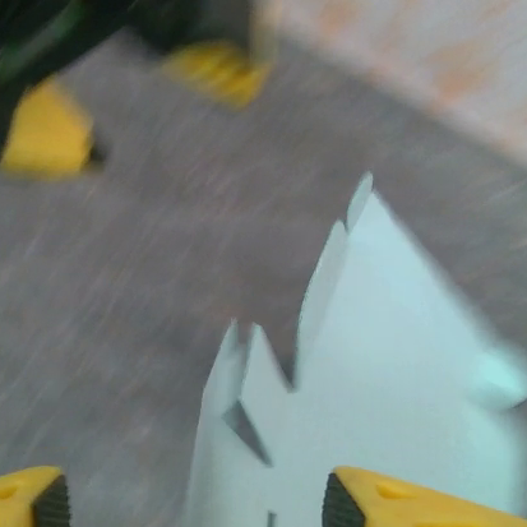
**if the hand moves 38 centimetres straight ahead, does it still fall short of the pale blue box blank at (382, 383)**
no

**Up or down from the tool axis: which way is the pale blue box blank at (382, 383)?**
down

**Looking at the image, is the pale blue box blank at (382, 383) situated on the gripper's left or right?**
right

